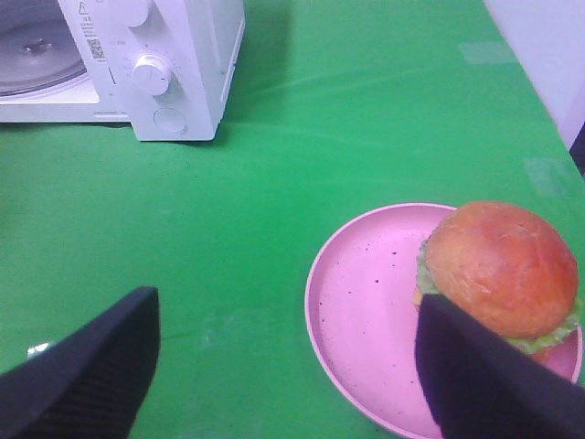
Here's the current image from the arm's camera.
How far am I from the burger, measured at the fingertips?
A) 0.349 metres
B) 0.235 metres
B)
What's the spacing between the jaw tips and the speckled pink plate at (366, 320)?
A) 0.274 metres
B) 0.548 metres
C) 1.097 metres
A)
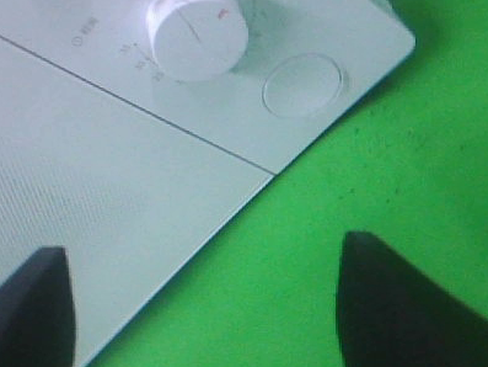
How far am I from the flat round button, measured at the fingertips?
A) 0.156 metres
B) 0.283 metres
A)
